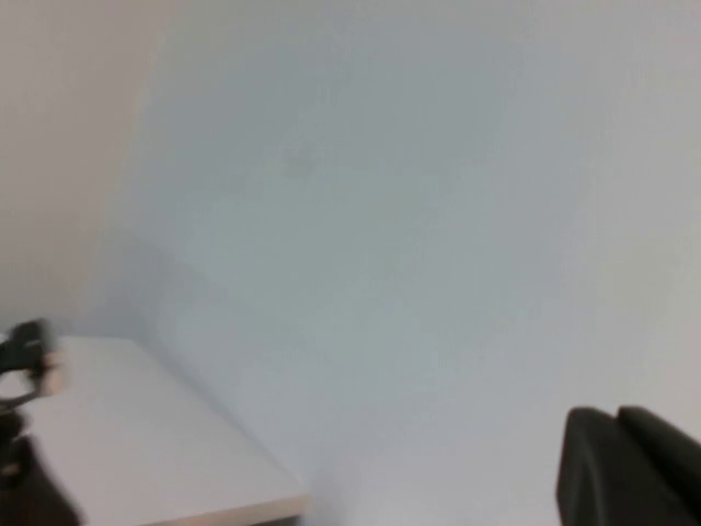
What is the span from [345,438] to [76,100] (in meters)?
0.798

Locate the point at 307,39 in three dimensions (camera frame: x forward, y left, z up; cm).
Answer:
(99.9, 6.2, 35.5)

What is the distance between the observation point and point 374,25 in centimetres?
91.0

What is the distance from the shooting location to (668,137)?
2.098 feet

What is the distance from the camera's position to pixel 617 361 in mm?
658

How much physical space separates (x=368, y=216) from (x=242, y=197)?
0.282 m

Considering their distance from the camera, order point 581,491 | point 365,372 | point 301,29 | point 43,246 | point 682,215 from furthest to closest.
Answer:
point 43,246 → point 301,29 → point 365,372 → point 682,215 → point 581,491

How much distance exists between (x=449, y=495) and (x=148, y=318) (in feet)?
2.377

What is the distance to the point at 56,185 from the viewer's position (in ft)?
4.133

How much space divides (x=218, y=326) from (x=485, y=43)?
61.8cm

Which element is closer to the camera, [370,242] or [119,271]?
[370,242]

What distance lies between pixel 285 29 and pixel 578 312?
2.107ft

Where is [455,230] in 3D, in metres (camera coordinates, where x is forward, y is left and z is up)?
(0.796, -0.128, 0.056)

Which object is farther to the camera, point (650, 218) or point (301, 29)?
point (301, 29)

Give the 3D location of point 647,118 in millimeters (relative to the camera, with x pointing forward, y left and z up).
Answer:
(654, -292, 155)

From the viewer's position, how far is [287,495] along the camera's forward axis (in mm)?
938

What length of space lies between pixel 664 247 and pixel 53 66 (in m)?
1.041

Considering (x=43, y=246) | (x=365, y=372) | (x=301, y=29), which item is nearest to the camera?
(x=365, y=372)

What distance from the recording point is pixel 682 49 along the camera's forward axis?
25.09 inches

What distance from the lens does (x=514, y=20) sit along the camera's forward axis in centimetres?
76.5

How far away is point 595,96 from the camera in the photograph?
691 millimetres

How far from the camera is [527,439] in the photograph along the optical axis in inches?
28.25

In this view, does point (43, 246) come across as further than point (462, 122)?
Yes
